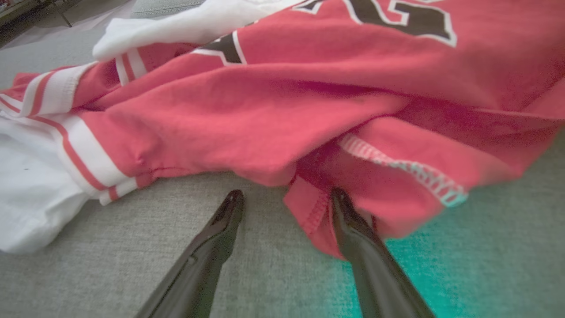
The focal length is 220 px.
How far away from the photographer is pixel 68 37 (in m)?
1.36

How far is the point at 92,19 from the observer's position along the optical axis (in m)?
1.51

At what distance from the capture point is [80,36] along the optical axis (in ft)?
4.38
